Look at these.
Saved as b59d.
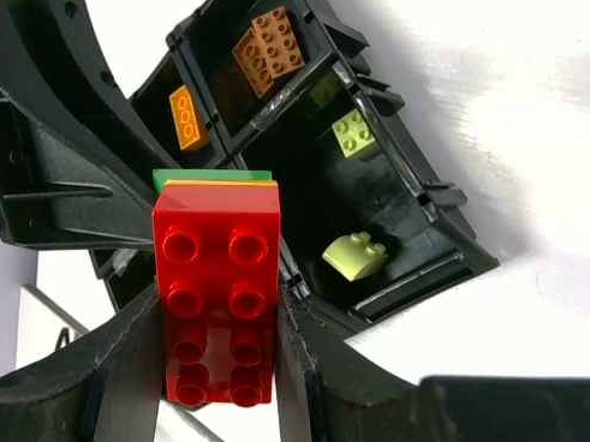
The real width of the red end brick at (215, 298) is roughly 33mm.
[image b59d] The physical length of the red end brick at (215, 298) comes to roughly 69mm.
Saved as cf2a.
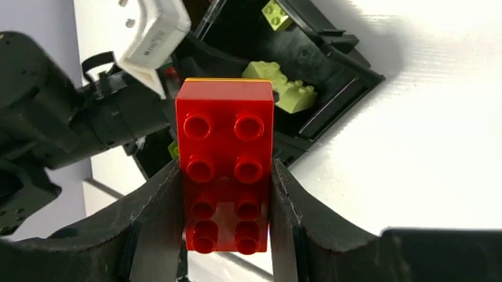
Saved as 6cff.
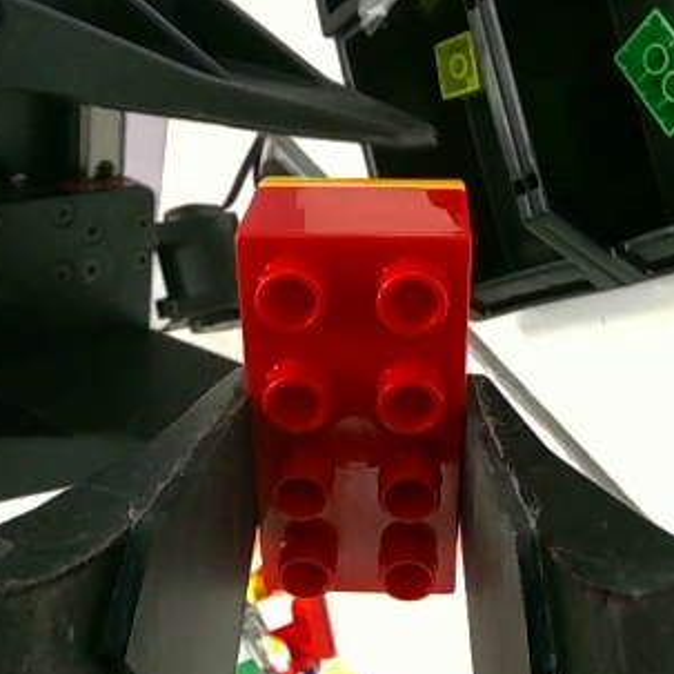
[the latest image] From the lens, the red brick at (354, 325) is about 127mm away.
